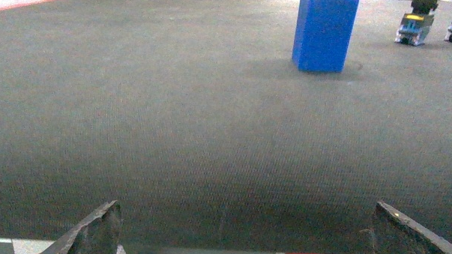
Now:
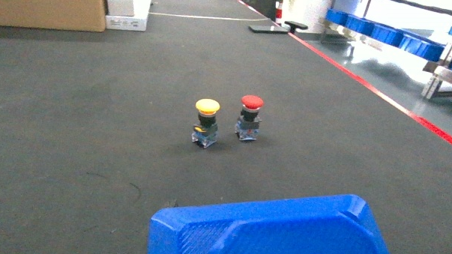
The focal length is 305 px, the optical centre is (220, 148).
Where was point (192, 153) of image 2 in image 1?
[400, 47]
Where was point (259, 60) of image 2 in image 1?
hidden
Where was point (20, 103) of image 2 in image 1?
[187, 19]
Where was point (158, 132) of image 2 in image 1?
hidden
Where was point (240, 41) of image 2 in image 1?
[385, 3]
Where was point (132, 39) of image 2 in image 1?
out of view
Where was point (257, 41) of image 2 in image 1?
[404, 3]
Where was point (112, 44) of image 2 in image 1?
[252, 0]
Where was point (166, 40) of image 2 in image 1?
hidden
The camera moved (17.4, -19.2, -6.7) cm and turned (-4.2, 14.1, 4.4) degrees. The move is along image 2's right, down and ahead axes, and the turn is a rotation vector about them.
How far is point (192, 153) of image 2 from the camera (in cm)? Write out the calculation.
In image 1: (400, 47)
Lens distortion: small
Corrected for the turn = (400, 47) rotated by (4.2, -14.1, -4.4) degrees = (305, 23)
Disparity in y = 23 - 153 = -130 px
Pixels from centre = 23 - 148 = -125 px
Depth = (focal length * move down - pixels from centre * move ahead) / disparity = (305 * (-19.2) - (-125) * (-6.7)) / (-130) = (-5856 - 837.5) / (-130) = -6693.5 / (-130) = 51.5 cm
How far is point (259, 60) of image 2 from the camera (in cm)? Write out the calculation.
In image 1: hidden, so can't triangulate
Depth by eye ≈ 98.0 cm
